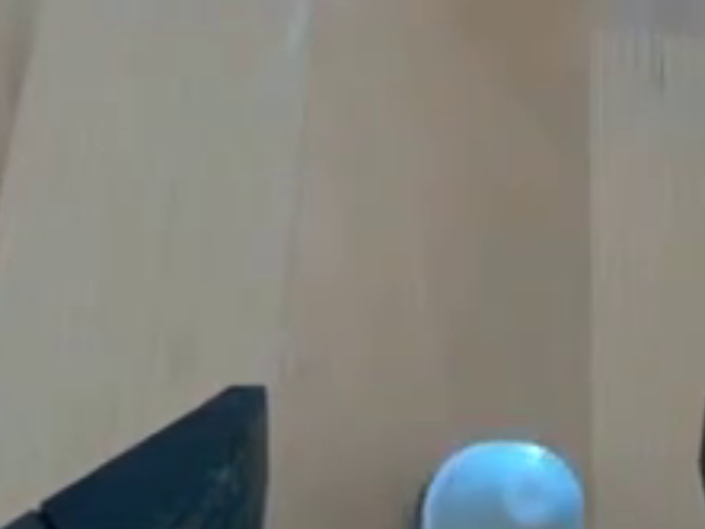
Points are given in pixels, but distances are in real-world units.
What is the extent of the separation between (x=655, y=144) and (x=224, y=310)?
0.07 metres

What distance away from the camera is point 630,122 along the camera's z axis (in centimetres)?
16.6

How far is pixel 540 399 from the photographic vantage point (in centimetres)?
15.0

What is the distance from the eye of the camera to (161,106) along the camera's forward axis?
0.17 m

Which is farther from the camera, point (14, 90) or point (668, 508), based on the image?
point (14, 90)

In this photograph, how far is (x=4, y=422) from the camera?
0.484ft

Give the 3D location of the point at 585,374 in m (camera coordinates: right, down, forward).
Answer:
(0.034, 0.016, 0.151)

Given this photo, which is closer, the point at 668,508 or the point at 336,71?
the point at 668,508

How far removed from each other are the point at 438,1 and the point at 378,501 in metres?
0.08

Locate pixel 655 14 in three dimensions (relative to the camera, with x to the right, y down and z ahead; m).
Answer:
(0.051, -0.042, 0.173)

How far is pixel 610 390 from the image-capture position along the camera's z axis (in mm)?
151

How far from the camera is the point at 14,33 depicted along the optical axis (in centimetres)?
16.9

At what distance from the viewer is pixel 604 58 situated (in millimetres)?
170

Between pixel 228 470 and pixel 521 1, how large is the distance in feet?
0.37

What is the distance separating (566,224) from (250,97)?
5.4cm

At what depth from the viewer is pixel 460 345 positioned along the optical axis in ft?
0.50

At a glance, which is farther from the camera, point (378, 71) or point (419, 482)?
point (378, 71)

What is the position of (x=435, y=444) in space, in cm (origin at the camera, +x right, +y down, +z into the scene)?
(1.2, 2.6, 14.7)

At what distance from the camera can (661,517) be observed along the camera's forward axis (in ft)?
0.47
